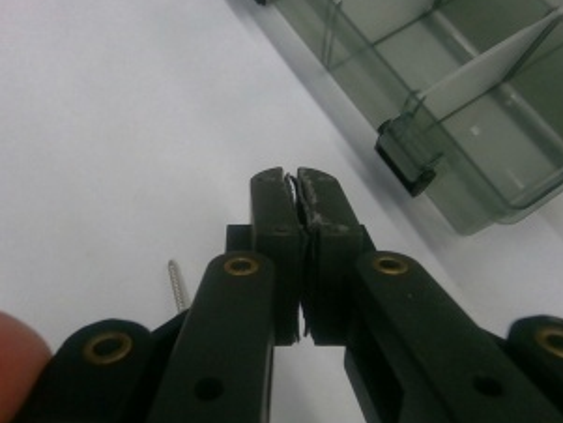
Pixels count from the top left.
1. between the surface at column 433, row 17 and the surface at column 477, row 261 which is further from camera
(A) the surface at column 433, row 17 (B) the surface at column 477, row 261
A
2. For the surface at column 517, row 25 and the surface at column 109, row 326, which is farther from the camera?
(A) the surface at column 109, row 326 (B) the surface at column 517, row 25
B
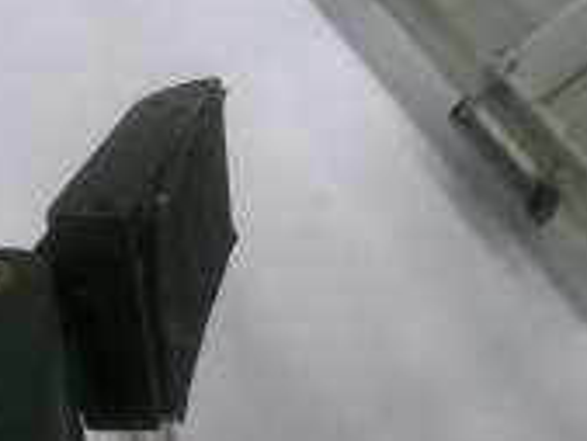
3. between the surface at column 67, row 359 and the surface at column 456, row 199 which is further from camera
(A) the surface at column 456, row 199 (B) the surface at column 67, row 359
A
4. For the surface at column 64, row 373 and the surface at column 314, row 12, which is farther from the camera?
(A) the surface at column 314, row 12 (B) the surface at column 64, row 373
A
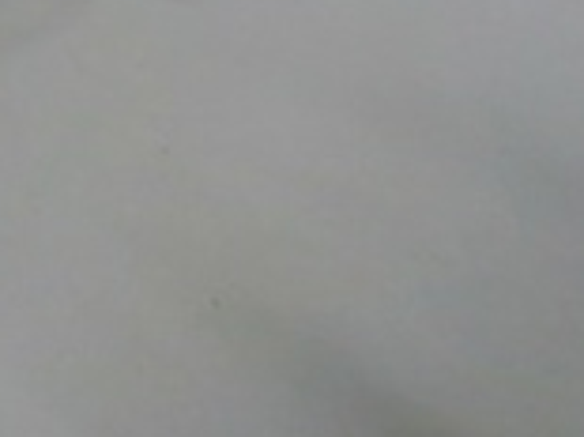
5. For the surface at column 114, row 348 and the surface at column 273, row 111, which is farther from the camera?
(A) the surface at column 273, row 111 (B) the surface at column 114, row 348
A
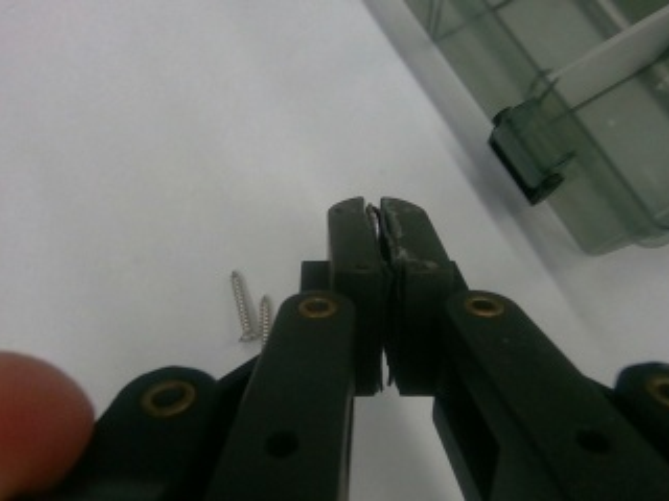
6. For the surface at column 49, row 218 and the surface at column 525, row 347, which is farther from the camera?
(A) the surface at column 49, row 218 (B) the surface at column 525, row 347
A
